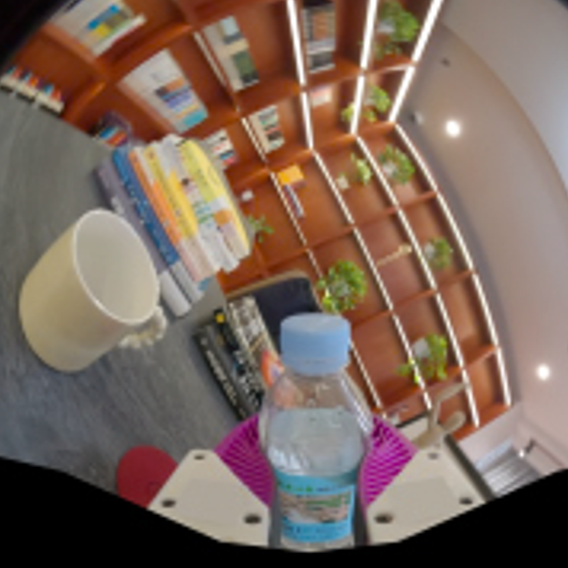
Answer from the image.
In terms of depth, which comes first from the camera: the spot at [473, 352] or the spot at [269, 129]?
the spot at [269, 129]
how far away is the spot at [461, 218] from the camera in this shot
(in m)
about 2.1 m
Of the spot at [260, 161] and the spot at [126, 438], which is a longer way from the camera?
the spot at [260, 161]
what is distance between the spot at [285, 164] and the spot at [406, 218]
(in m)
about 1.2 m
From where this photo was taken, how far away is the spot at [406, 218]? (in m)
about 2.2 m
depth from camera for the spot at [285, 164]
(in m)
about 2.3 m
